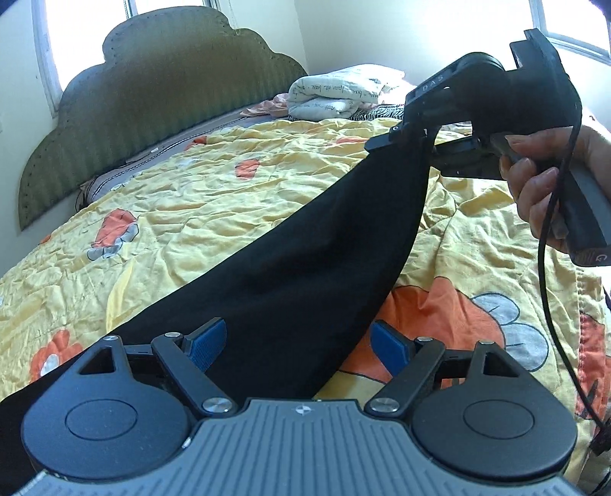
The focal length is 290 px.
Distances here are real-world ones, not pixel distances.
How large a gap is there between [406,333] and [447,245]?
0.104 m

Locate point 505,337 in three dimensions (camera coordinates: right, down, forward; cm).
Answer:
(13.5, 5.4, 14.8)

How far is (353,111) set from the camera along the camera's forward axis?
2.708 feet

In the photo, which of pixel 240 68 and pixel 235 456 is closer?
pixel 235 456

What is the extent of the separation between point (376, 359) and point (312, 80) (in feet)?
3.175

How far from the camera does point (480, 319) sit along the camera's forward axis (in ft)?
0.545

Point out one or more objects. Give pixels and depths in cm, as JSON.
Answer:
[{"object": "black pants", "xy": [306, 267], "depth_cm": 21.7}, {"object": "bed", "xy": [191, 214], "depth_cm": 38.5}]

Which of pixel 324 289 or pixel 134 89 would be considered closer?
pixel 324 289

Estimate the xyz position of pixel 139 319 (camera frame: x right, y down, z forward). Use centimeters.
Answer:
(-14.0, 5.5, 21.4)

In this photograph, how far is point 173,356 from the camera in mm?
81

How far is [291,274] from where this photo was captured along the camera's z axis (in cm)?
21.7

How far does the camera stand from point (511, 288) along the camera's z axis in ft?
0.583

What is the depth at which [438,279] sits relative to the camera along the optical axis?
0.189m

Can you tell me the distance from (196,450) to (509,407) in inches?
2.85

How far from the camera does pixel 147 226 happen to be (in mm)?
388

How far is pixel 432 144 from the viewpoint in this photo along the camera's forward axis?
8.29 inches

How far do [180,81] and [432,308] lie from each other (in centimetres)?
166.6
